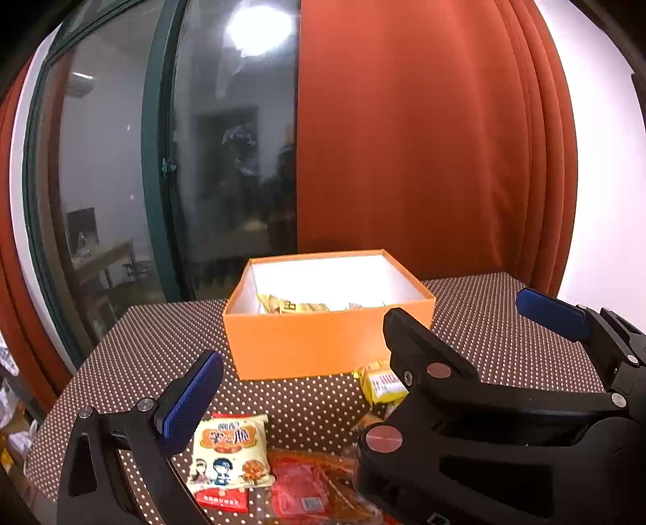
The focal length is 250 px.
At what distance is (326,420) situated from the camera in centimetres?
27.6

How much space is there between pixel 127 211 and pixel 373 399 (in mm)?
933

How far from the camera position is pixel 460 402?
46 mm

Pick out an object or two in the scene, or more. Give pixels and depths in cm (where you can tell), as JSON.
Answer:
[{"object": "dark glass window", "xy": [226, 162]}, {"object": "orange box", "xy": [323, 343], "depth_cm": 32.1}, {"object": "orange curtain", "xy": [404, 141], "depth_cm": 47.7}, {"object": "yellow packet", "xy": [382, 384], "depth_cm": 27.5}, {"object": "cream cartoon packet", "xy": [230, 456], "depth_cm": 18.9}, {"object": "red packet", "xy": [299, 485], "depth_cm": 17.2}]

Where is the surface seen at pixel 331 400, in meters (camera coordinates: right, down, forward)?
(0.008, 0.160, 0.305)

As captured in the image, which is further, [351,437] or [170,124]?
[170,124]

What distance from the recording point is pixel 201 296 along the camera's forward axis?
0.78 m

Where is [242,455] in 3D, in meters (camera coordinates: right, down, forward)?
(-0.082, 0.174, 0.192)

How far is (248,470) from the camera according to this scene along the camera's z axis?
17.9 cm

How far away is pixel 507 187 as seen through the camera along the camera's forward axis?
0.54 meters

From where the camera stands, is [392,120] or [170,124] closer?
[392,120]

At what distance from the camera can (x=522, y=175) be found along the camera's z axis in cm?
50.9

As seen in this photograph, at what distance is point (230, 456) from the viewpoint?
18.9cm

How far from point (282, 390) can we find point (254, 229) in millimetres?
523

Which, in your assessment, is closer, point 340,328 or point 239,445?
point 239,445

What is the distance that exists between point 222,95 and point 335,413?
2.649ft

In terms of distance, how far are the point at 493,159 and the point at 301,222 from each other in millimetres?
555

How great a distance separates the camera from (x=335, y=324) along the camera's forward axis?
0.31 meters
